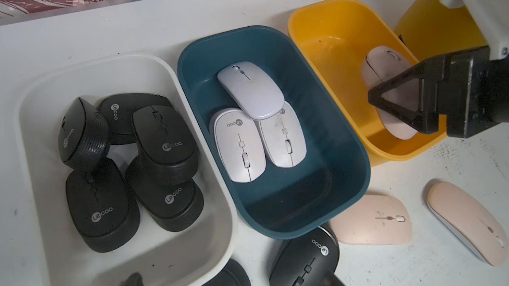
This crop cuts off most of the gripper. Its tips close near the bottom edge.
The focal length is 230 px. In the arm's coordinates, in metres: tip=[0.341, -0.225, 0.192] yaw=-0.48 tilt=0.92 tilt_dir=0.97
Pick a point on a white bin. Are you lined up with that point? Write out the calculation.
White bin: at (24, 135)
Spot straight below the gripper: (210, 274)
Offset right in the image ≈ -0.182 m
Offset up in the image ≈ 0.111 m
Image right, in the arm's axes = (cos(yaw), sin(yaw)) = (cos(-0.48), sin(-0.48)) = (0.887, -0.462)
Image up, in the arm's axes = (-sin(yaw), cos(yaw)) = (0.462, 0.887)
Move = offset right × image right + offset up × image up = -0.182 × (0.887, -0.462) + 0.111 × (0.462, 0.887) = (-0.110, 0.183) m
Goal = tip + move = (0.341, -0.225) + (-0.110, 0.183) = (0.231, -0.042) m
Distance to move = √((-0.110)² + 0.183²) = 0.214 m
Lined up (within 0.02 m)? 0.214 ≥ 0.02, so no
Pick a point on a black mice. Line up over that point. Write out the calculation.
Black mice: at (102, 206)
Spot straight below the gripper: (210, 274)
Offset right in the image ≈ -0.109 m
Offset up in the image ≈ 0.057 m
Image right, in the arm's axes = (cos(yaw), sin(yaw)) = (cos(-0.48), sin(-0.48)) = (0.887, -0.462)
Image up, in the arm's axes = (-sin(yaw), cos(yaw)) = (0.462, 0.887)
Move = offset right × image right + offset up × image up = -0.109 × (0.887, -0.462) + 0.057 × (0.462, 0.887) = (-0.070, 0.101) m
Goal = tip + move = (0.341, -0.225) + (-0.070, 0.101) = (0.271, -0.124) m
Distance to move = √((-0.070)² + 0.101²) = 0.123 m
Lined up to begin with (within 0.02 m)? 0.123 ≥ 0.02, so no
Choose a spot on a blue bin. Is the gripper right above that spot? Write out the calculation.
Blue bin: at (362, 164)
Spot straight below the gripper: (210, 274)
Offset right in the image ≈ 0.170 m
Offset up in the image ≈ 0.106 m
Image right, in the arm's axes = (cos(yaw), sin(yaw)) = (cos(-0.48), sin(-0.48)) = (0.887, -0.462)
Image up, in the arm's axes = (-sin(yaw), cos(yaw)) = (0.462, 0.887)
Move = offset right × image right + offset up × image up = 0.170 × (0.887, -0.462) + 0.106 × (0.462, 0.887) = (0.200, 0.015) m
Goal = tip + move = (0.341, -0.225) + (0.200, 0.015) = (0.541, -0.210) m
Distance to move = √(0.200² + 0.015²) = 0.201 m
Lined up (within 0.02 m)? 0.201 ≥ 0.02, so no
